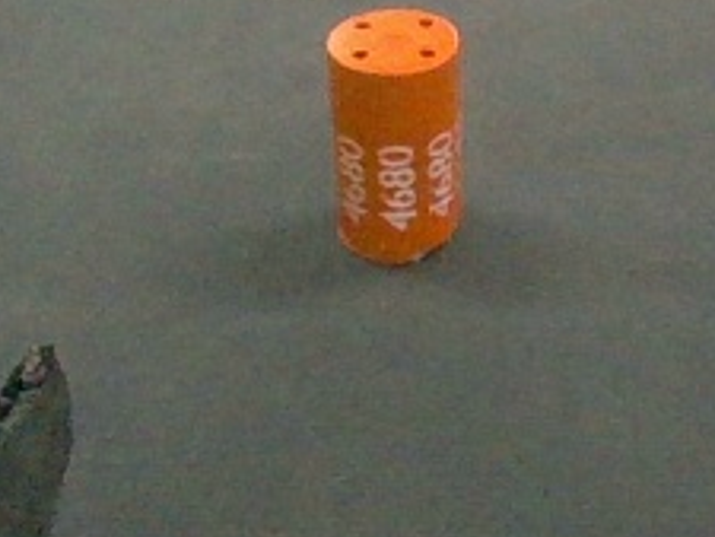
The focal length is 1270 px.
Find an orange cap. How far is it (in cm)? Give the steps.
Position in the image: (395, 138)
Opposite edges: (395, 7), (395, 265)
Span in pixels = 265 - 7 = 258 px
True span ≈ 8.9 cm
Distance = focal length * true span / span in pixels = 1270 * 8.9 / 258 = 43.8 cm
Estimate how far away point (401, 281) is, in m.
0.43
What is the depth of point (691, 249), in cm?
45.4
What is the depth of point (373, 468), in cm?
36.6
